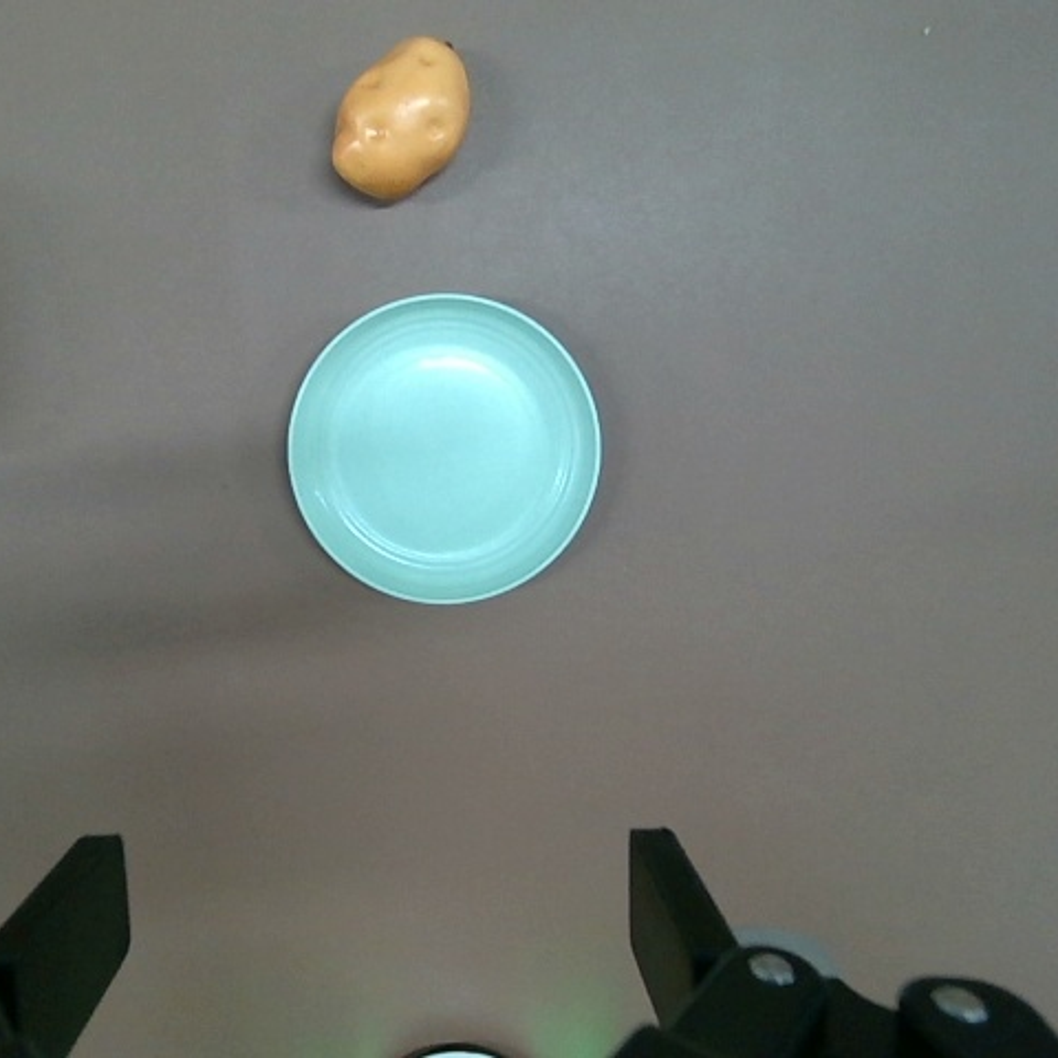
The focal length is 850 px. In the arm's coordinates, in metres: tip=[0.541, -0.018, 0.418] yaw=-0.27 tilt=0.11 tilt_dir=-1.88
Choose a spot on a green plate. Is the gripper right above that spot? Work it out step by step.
Green plate: pixel (446, 448)
Going straight down, the gripper lands at: (429, 462)
Gap right in the picture ≈ 0.011 m
Gap up in the picture ≈ 0.008 m
Picture right, in the arm's axes = (cos(yaw), sin(yaw)) = (cos(-0.27), sin(-0.27)) = (0.964, -0.267)
Picture up, in the arm's axes = (-sin(yaw), cos(yaw)) = (0.267, 0.964)
Move = gap right · picture right + gap up · picture up = 0.011 · (0.964, -0.267) + 0.008 · (0.267, 0.964) = (0.013, 0.005) m
Goal = tip + move = (0.541, -0.018) + (0.013, 0.005) = (0.554, -0.013) m
Distance to move = √(0.013² + 0.005²) = 0.014 m
Lined up (within 0.02 m)? 0.014 < 0.02, so yes
